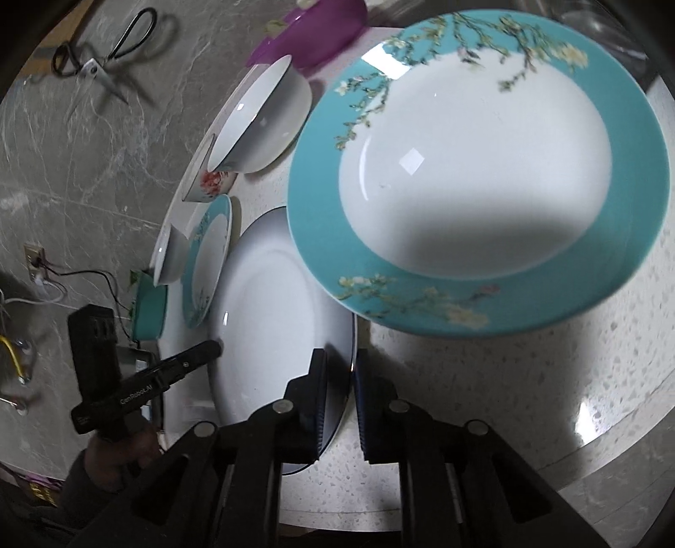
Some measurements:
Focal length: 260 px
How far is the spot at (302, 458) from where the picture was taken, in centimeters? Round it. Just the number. 7
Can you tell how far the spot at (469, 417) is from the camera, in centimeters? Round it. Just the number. 9
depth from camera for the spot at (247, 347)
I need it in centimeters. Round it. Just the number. 20
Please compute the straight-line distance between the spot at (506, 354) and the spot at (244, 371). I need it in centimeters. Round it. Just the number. 19
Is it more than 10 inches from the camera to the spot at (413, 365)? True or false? False.
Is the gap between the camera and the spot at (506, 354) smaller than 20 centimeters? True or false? True.
